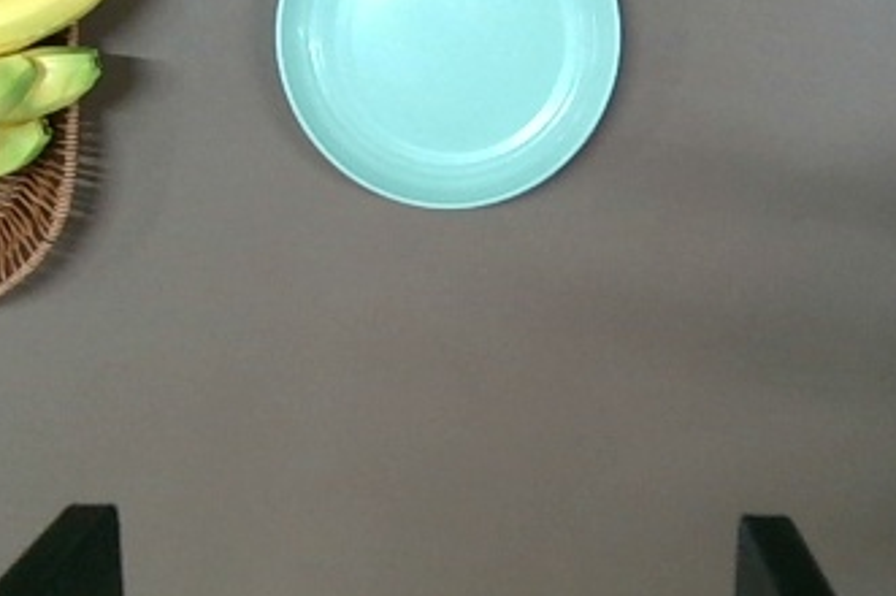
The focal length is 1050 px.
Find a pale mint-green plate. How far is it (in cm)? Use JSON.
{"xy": [448, 9], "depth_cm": 62.5}
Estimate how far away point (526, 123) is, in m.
0.634
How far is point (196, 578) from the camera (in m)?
0.696
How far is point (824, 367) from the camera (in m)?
0.673
